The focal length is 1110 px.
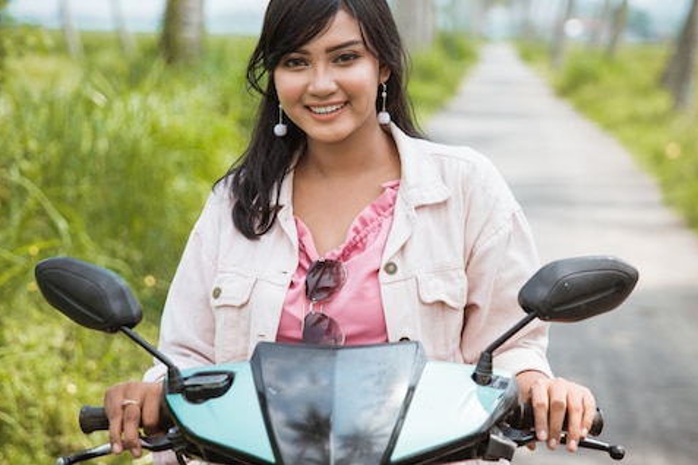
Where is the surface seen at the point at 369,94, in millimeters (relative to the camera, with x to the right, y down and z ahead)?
(41, -277, 2224)

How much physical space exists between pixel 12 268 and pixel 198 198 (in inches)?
91.1

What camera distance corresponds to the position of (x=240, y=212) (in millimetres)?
2302

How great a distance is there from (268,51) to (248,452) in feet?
2.97

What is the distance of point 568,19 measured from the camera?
39727 millimetres

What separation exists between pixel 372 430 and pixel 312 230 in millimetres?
814

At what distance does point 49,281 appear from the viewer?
6.04 feet

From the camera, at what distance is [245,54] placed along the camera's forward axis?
10877mm

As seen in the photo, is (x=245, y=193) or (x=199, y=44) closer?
(x=245, y=193)

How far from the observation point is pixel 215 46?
441 inches

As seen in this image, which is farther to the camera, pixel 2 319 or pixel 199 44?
pixel 199 44

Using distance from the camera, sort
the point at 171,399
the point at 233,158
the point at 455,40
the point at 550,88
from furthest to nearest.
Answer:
the point at 455,40, the point at 550,88, the point at 233,158, the point at 171,399

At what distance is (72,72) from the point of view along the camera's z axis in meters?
7.74

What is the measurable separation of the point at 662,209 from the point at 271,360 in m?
10.4

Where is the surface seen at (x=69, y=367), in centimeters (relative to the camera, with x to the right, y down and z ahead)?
(-115, 56, 461)

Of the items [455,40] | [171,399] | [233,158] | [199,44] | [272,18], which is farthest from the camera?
[455,40]

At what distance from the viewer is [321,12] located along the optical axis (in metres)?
2.16

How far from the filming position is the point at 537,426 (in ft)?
6.22

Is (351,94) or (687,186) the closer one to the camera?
(351,94)

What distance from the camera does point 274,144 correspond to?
2.47 meters

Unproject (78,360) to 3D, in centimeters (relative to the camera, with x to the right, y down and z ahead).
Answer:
(-116, 55, 477)

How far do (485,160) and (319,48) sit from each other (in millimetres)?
452

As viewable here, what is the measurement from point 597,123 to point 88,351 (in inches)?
671
